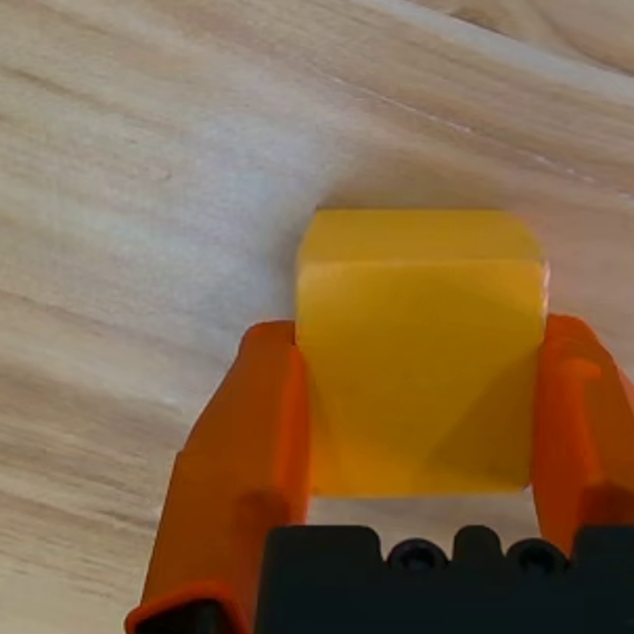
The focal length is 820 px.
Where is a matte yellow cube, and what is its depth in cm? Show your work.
Location: (421, 304)
Endpoints: (302, 352), (536, 352)
Size in pixels = 536 - 302 = 234 px
Physical size ≈ 3.8 cm
Depth = focal length × physical size / size in pixels = 820 × 3.8 / 234 = 13.3 cm
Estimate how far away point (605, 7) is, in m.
0.149
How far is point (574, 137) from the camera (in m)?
0.156
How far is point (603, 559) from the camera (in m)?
0.080
